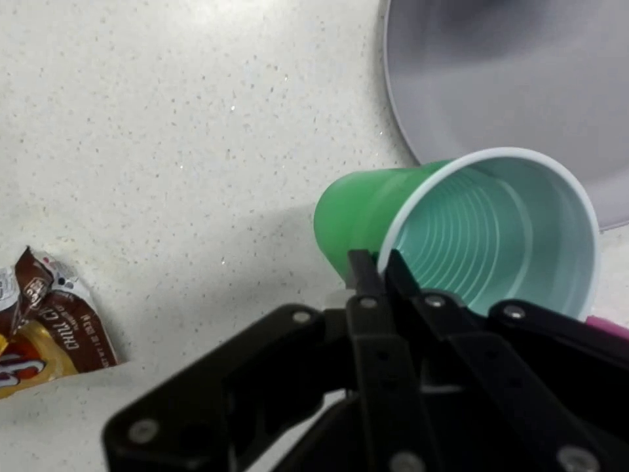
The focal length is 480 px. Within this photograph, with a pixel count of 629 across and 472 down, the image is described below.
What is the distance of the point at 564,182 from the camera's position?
0.17m

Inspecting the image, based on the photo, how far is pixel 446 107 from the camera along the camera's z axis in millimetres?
337

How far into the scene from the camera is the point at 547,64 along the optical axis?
1.104 ft

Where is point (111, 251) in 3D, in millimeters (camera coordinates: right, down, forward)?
(-152, 12, 350)

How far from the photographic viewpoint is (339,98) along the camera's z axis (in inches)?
13.20

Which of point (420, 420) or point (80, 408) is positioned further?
point (80, 408)

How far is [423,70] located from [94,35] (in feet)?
0.74

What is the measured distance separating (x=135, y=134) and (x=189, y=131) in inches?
1.51

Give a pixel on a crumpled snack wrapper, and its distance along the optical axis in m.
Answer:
[29, 334], 0.334 m

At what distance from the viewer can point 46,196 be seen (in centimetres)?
33.8

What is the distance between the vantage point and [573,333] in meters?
0.12

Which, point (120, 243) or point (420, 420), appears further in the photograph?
point (120, 243)

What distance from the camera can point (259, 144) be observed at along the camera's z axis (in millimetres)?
339

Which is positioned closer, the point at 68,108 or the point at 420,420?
the point at 420,420

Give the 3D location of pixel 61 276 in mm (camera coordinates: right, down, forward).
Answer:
(-182, 29, 333)

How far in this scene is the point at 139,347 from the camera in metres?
0.37

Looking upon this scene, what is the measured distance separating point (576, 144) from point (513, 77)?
2.64 inches

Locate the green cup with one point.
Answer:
[352,210]

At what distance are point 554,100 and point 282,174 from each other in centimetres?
19.7
